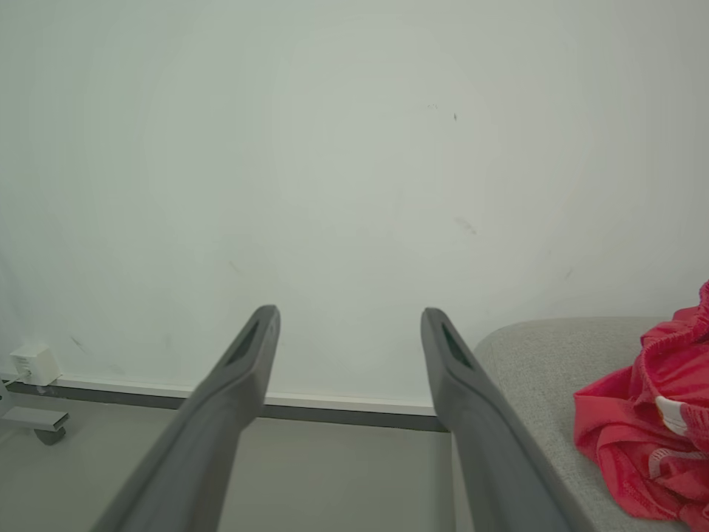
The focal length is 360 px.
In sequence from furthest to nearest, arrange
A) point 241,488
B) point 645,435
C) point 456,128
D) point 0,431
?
point 0,431, point 241,488, point 456,128, point 645,435

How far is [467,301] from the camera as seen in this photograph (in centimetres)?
62.7

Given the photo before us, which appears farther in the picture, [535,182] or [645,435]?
[535,182]

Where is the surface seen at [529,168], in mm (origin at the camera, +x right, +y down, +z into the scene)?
(256, -144, 538)

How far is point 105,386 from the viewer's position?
0.88m

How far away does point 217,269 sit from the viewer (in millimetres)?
702

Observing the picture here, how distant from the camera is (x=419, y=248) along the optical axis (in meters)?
0.61

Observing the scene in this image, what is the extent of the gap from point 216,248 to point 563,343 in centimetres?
59.1

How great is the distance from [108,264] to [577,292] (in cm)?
90.3

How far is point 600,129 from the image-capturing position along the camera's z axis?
504 mm

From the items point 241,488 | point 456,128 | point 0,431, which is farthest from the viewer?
point 0,431

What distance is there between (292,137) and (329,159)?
0.223ft

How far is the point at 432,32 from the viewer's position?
0.51 metres

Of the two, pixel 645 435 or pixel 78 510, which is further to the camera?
pixel 78 510

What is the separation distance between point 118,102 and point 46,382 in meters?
0.73

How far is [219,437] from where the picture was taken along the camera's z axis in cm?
6.6

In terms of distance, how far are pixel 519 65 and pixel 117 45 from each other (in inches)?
24.48

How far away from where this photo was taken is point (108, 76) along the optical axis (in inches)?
24.22

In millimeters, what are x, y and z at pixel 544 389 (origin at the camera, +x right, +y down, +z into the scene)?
(187, 121, 343)

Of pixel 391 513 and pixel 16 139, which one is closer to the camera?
pixel 391 513

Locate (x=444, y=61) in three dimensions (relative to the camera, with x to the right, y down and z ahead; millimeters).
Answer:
(124, -282, 515)

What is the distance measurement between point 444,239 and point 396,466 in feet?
1.44

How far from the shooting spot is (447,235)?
1.952 feet
